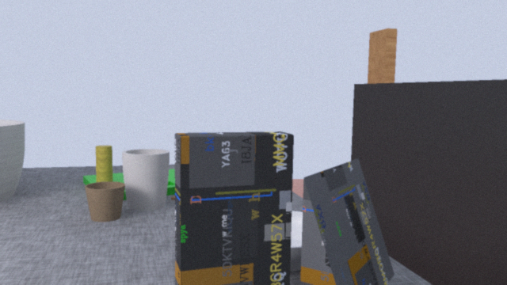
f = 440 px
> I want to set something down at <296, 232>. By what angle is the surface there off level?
45°
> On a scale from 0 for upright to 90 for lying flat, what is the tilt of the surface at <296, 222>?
25°
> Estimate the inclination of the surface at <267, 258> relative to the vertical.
0°
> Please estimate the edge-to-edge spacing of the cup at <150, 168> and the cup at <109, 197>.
1.7 centimeters
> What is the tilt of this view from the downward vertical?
84°
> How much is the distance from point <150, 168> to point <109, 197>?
7.1 centimeters
